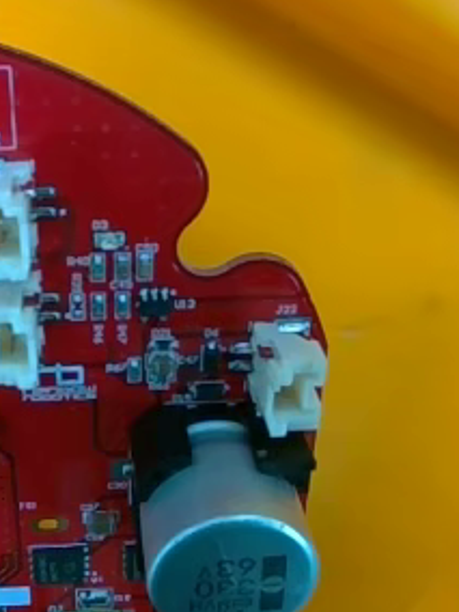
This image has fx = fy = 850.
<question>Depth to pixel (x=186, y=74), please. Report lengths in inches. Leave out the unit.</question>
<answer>7</answer>
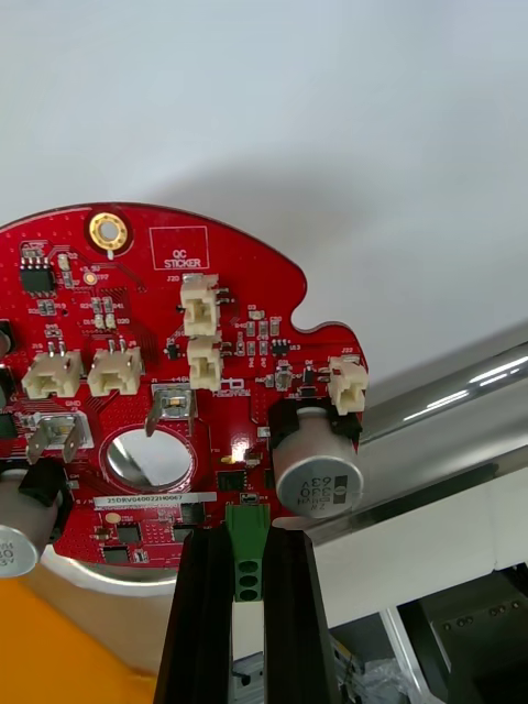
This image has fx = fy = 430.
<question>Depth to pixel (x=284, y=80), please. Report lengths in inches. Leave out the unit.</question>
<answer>4</answer>
